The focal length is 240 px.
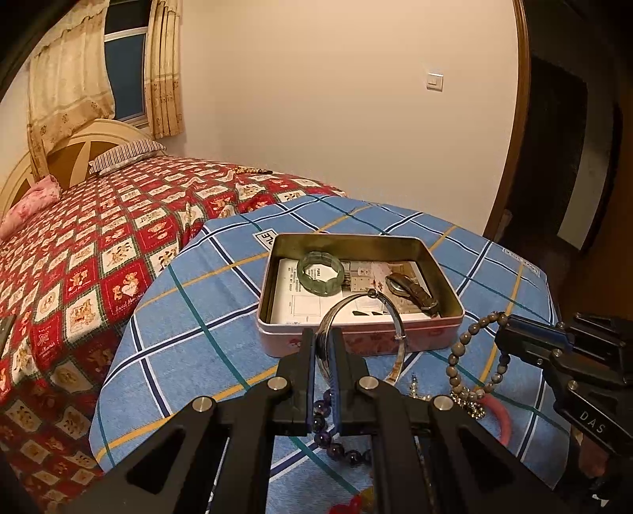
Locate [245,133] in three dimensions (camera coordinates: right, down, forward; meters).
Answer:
(-0.651, -1.236, 1.841)

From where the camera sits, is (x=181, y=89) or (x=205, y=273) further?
(x=181, y=89)

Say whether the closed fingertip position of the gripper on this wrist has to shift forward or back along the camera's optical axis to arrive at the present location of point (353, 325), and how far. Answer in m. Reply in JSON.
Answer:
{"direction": "forward", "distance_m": 0.069}

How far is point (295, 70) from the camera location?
1255 mm

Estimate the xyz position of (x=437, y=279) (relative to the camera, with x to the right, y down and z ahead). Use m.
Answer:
(0.144, 0.009, 0.270)

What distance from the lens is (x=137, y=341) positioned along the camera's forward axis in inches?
7.97

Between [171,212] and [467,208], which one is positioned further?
[467,208]

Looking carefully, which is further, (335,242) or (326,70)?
(326,70)

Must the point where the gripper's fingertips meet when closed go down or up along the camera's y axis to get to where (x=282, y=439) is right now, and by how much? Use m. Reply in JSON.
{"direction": "down", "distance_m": 0.096}

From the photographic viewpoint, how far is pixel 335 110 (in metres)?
1.284

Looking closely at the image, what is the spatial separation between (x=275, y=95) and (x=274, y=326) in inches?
74.50

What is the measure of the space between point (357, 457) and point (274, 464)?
61mm

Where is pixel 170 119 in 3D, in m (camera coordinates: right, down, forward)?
(-1.303, -1.347, 1.524)

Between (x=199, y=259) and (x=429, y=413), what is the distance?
338 millimetres

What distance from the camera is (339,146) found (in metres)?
1.412

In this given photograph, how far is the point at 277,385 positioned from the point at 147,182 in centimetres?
105.2

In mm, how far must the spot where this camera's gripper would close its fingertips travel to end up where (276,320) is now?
130

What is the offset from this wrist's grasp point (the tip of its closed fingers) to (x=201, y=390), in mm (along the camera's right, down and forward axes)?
(-102, 69, 48)

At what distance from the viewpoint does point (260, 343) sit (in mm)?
231

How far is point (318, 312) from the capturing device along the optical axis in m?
0.269

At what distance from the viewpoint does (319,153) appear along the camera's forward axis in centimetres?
152.5

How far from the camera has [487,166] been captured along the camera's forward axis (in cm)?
93.7

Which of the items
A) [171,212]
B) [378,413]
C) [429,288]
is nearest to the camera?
[378,413]

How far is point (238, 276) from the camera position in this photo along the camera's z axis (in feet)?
0.994

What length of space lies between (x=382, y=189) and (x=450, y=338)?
1.330 metres

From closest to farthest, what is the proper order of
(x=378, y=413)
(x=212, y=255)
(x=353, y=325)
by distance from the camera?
1. (x=378, y=413)
2. (x=353, y=325)
3. (x=212, y=255)

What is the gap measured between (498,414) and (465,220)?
127.0 cm
